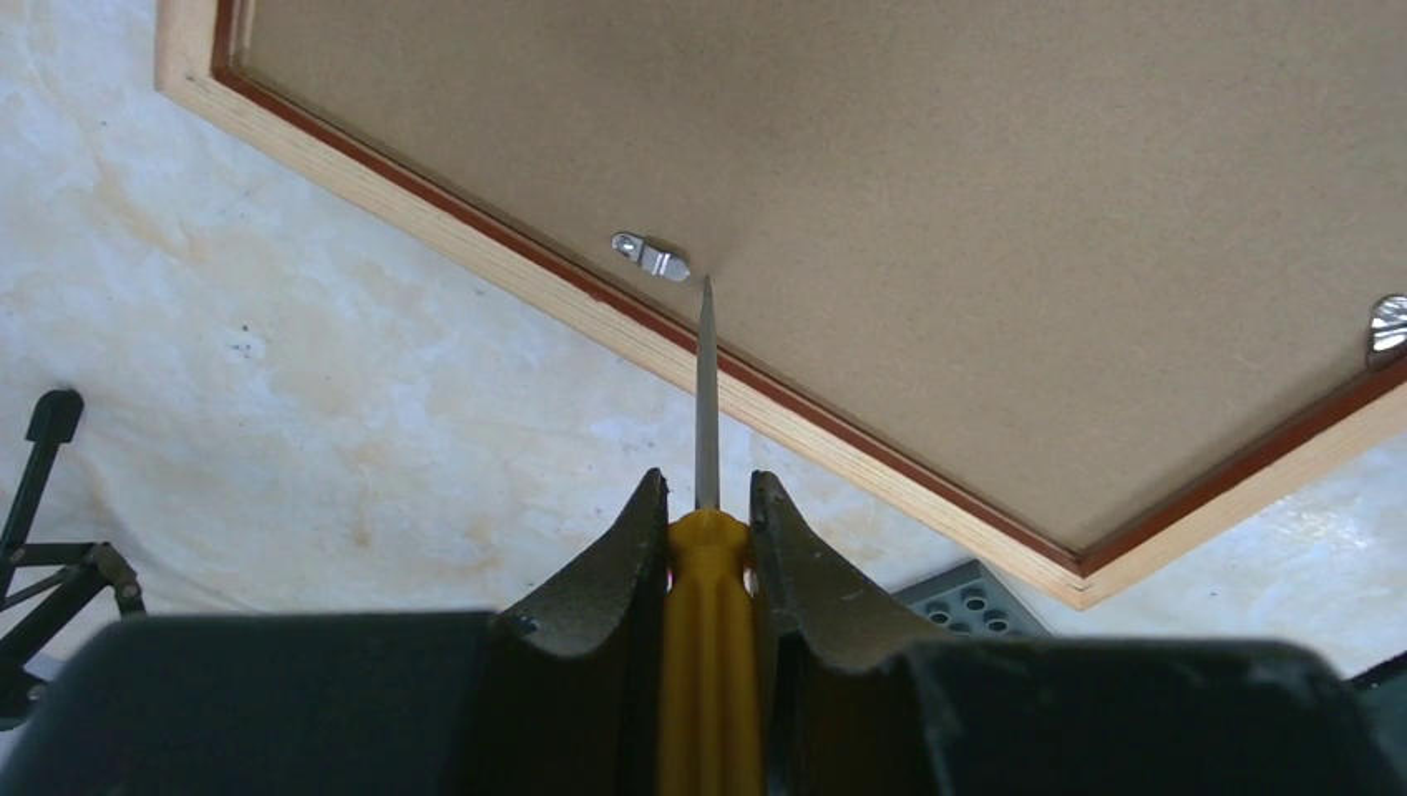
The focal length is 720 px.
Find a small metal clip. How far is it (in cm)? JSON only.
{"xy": [657, 261], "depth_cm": 21.0}
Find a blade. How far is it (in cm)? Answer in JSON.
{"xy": [705, 382], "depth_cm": 17.1}
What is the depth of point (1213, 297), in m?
0.191
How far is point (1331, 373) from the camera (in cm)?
19.9
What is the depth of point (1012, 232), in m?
0.189
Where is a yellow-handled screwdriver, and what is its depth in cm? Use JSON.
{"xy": [710, 712], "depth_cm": 8.8}
